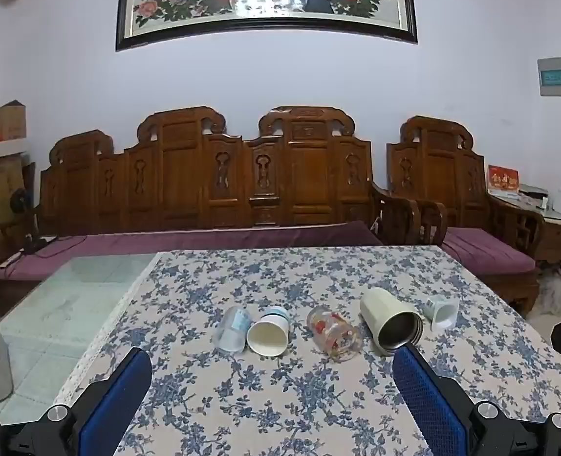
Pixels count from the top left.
Can you tell me whether the small pale cup near <442, 309> or pixel <349, 299> is closer to the camera? small pale cup near <442, 309>
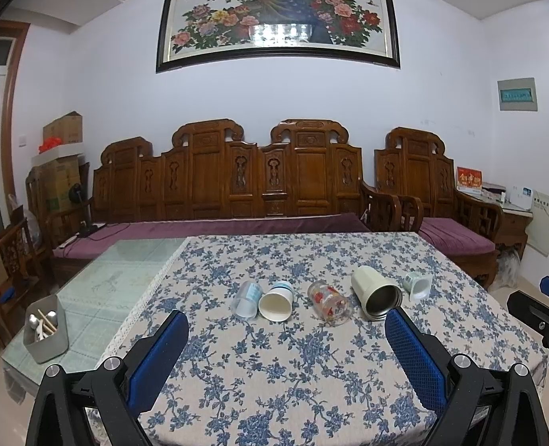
Can you tell me whether the tablecloth near <288, 389> or pixel <278, 309> is closer to the camera? tablecloth near <288, 389>
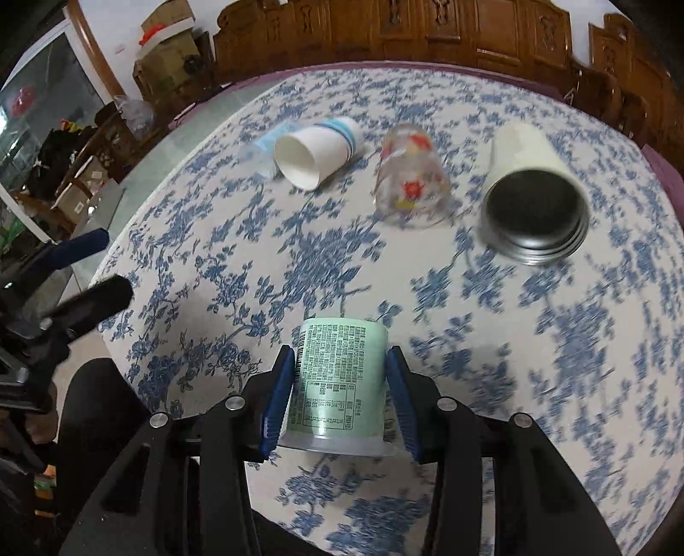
Can you tell me whether the green cup near <337, 385> or the cream steel-lined tumbler near <530, 192> is closer to the camera? green cup
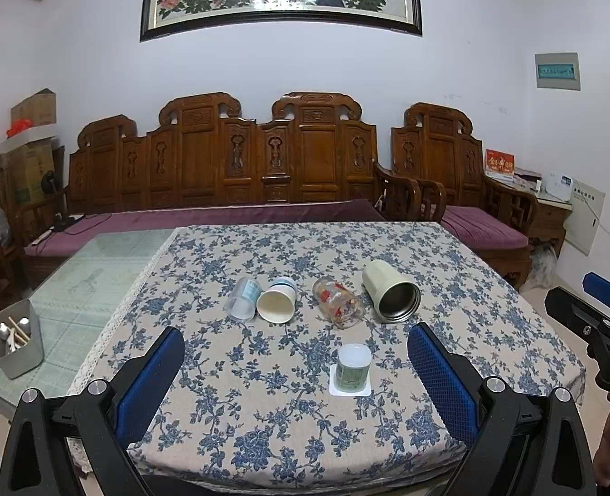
Can you tell me whether the white paper cup near <277, 301> or the blue floral cloth near <297, 417> is closer to the camera? blue floral cloth
